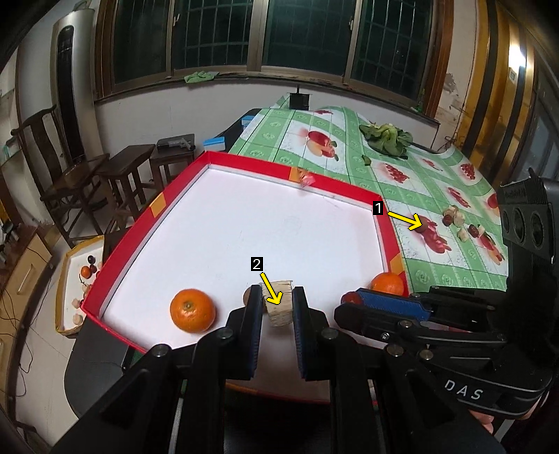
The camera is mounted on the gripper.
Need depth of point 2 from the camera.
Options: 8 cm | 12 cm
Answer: 12 cm
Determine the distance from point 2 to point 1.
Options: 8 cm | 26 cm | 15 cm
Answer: 26 cm
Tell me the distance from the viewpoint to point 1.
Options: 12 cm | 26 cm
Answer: 26 cm
